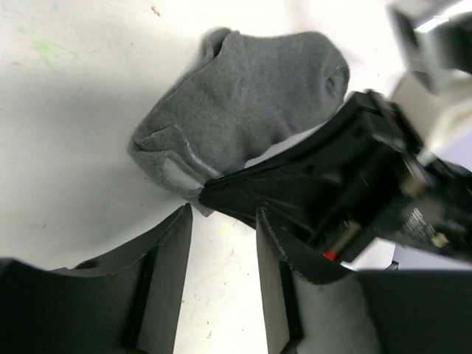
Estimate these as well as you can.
L/R offset from the jaws to the dark grey sock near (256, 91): Right by 2.1 centimeters.
the dark grey sock range from camera: 23.1 centimeters.
